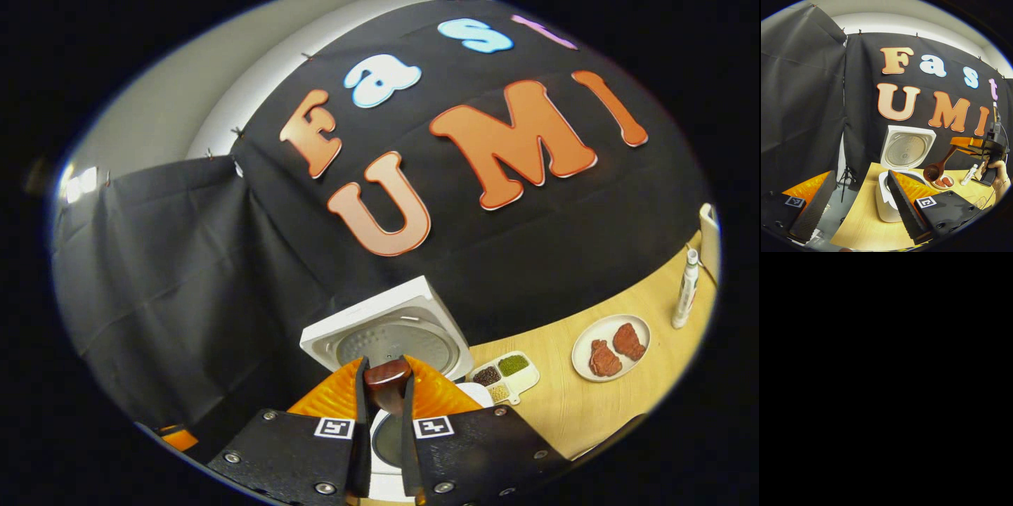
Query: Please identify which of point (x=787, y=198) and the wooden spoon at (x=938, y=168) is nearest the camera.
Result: point (x=787, y=198)
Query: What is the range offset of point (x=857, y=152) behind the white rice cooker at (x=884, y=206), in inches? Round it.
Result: 27 in
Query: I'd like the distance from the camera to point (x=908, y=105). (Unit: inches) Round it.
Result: 33 in
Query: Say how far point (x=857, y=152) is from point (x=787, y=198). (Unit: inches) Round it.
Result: 40 in
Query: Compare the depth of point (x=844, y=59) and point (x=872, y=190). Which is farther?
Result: point (x=844, y=59)
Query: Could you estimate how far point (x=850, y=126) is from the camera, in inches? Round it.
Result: 37 in
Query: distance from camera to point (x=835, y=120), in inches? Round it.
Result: 30 in
